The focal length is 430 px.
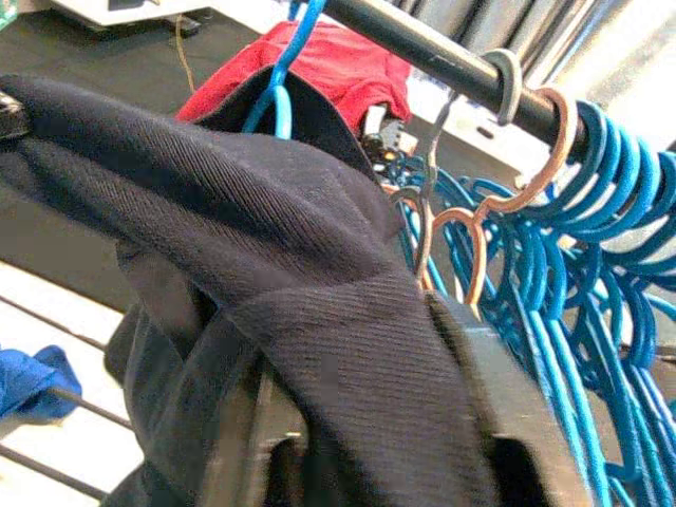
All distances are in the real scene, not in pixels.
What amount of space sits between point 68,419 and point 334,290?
0.953 m

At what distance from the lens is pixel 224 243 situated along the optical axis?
0.075m

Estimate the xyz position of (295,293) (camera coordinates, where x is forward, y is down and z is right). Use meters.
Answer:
(0.070, 0.008, -0.007)

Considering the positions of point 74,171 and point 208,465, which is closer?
point 208,465

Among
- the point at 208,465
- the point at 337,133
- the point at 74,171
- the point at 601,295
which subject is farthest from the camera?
the point at 601,295

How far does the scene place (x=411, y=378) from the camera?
0.066 metres

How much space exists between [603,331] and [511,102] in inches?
4.73

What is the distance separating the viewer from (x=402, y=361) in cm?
6.7

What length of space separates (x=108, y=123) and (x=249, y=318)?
51mm

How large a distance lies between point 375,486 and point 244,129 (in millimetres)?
132

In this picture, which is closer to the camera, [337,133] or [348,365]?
[348,365]

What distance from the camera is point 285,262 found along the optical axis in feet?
0.247

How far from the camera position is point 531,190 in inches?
7.92

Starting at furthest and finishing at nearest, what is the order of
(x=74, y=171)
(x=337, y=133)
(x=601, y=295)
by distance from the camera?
1. (x=601, y=295)
2. (x=337, y=133)
3. (x=74, y=171)

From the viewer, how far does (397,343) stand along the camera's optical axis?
68 millimetres

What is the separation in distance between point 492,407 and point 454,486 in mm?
12

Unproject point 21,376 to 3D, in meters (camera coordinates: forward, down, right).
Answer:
(0.734, 0.226, -0.543)

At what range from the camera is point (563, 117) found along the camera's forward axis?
0.650ft

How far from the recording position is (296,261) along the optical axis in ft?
0.248

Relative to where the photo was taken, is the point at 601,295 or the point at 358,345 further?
the point at 601,295

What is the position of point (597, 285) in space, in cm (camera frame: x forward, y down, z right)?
(22.4, 2.1, 13.7)

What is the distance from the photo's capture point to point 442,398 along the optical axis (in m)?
0.065

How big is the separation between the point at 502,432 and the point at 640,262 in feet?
0.640
